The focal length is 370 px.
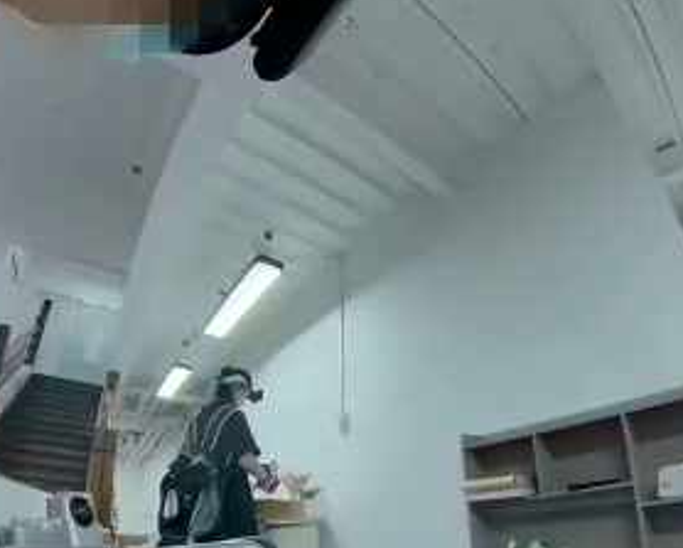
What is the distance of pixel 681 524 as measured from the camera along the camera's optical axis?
2.019 feet

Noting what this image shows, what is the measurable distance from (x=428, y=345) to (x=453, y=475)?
0.69 m

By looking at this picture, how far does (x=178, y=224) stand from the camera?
248.2 cm

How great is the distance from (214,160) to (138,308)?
1.82m

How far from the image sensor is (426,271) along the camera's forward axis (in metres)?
2.11

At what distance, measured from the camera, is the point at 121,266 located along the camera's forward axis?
156.44 inches

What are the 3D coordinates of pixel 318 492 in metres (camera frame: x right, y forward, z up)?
(-0.205, 2.136, -1.373)

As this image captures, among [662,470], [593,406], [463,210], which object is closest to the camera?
[662,470]

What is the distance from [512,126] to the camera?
2.05 meters

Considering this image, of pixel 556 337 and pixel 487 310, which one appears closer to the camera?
pixel 556 337

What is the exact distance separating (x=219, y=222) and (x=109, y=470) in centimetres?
184.1

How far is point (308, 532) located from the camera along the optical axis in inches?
64.90

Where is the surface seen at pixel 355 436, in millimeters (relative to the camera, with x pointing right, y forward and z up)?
(55, 2078, -948)

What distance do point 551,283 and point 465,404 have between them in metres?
0.65

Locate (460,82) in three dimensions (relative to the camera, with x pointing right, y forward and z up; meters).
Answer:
(0.564, 1.916, 1.026)

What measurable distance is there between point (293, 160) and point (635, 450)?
7.594ft

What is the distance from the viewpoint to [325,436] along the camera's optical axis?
2.32 m

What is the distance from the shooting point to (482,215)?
1.92 m

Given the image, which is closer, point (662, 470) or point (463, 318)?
point (662, 470)

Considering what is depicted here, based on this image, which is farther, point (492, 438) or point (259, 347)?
point (259, 347)

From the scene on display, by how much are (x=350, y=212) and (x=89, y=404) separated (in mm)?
4501

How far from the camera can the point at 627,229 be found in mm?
1231

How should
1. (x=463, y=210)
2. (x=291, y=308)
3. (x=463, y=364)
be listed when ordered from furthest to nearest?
(x=291, y=308)
(x=463, y=210)
(x=463, y=364)
